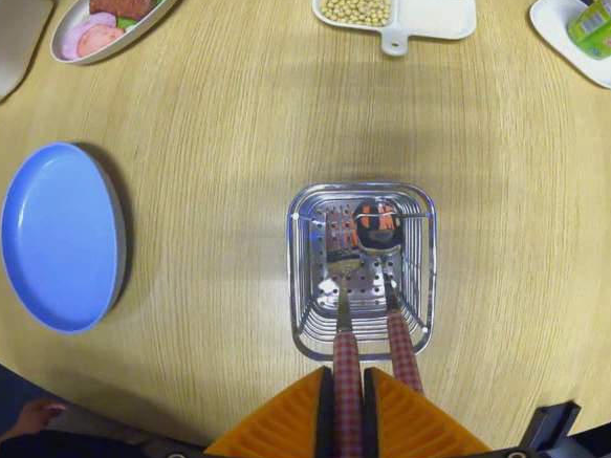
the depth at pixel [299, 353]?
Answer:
27.5 cm.
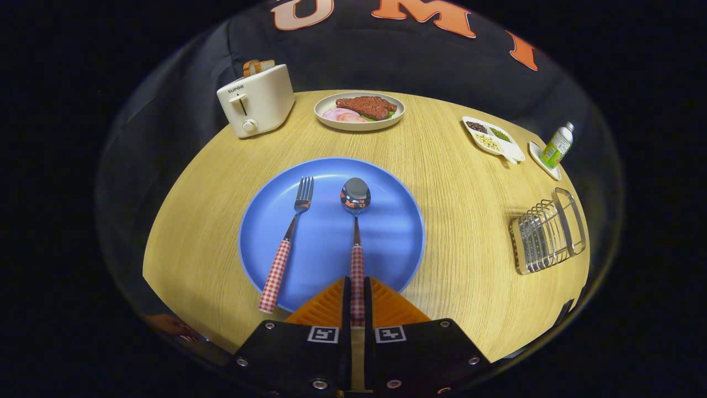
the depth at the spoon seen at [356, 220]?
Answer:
20.7 cm.
